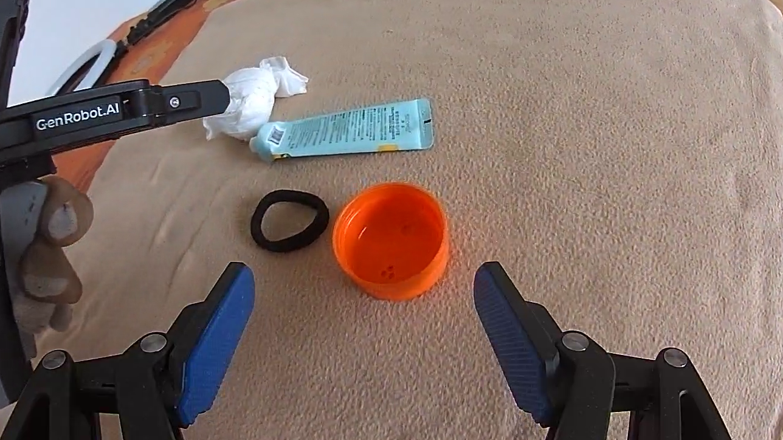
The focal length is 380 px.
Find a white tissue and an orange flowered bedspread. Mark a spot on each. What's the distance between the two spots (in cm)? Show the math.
White tissue: at (255, 87), depth: about 22.6 cm
Orange flowered bedspread: at (151, 59), depth: about 43.8 cm
Difference across the image: about 24.4 cm
Depth difference = 43.8 - 22.6 = 21.2 cm
Distance = sqrt(difference across the image^2 + depth difference^2) = sqrt(24.4^2 + 21.2^2) = 32.3 cm
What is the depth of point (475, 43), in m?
0.234
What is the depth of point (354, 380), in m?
0.132
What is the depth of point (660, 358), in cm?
6.1
